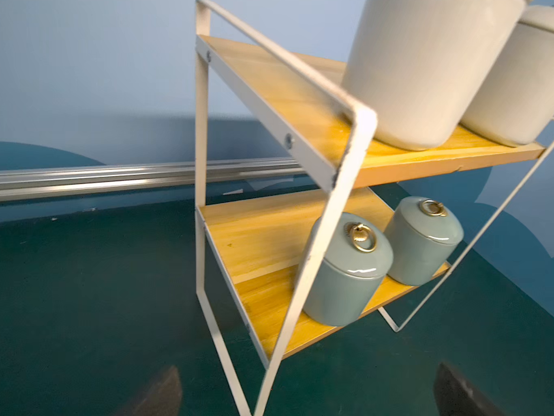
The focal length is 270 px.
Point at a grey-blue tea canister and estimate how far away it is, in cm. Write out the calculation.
Position in the image: (423, 232)
Edge pixels: (389, 275), (443, 205)
Apparent size = sqrt((443 - 389)**2 + (275 - 205)**2) = 88 px
Real size ~ 9.5 cm
Distance from the camera = focal length * real size / apparent size = 270 * 9.5 / 88 = 29.1 cm
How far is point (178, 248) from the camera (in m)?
0.46
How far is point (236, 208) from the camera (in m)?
0.34
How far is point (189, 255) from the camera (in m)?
0.46
